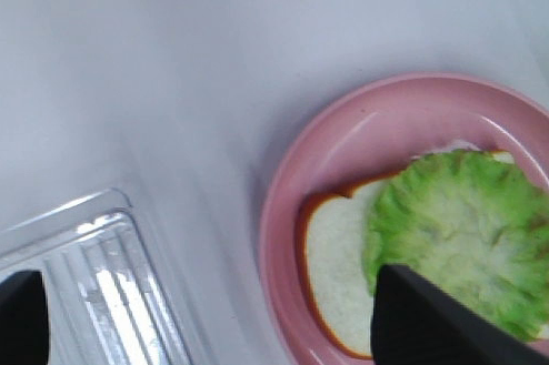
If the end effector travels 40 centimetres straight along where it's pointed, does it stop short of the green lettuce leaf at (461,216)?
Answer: no
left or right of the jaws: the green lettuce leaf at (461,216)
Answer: right
